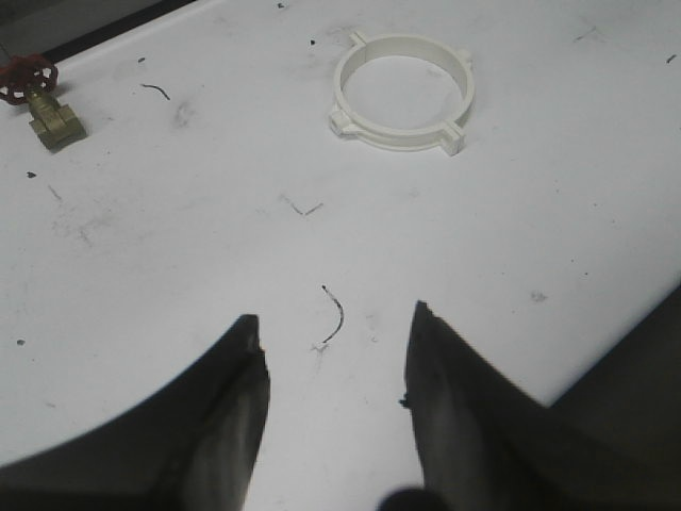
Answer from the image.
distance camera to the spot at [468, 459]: 8 centimeters
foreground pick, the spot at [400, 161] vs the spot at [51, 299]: the spot at [51, 299]
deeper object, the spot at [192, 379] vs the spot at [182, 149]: the spot at [182, 149]
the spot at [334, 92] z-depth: 44 centimeters
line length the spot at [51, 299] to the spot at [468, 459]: 36 centimeters
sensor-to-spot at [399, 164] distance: 42 centimeters
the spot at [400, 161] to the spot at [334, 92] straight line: 8 centimeters
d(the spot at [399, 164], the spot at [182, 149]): 18 centimeters
